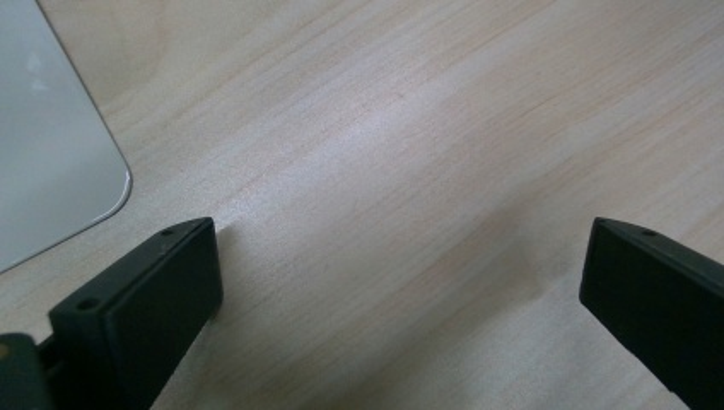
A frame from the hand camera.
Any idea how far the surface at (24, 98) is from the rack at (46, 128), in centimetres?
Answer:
It comes to 1.1 centimetres.
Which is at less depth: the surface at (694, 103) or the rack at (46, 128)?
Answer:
It looks like the rack at (46, 128) is nearer.
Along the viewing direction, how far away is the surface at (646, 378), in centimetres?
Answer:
Estimated at 10.6 centimetres.
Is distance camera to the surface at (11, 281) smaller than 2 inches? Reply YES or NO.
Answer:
NO.
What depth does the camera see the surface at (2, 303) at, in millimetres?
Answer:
Estimated at 93 millimetres.
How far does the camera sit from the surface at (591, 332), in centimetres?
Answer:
Estimated at 10.6 centimetres.
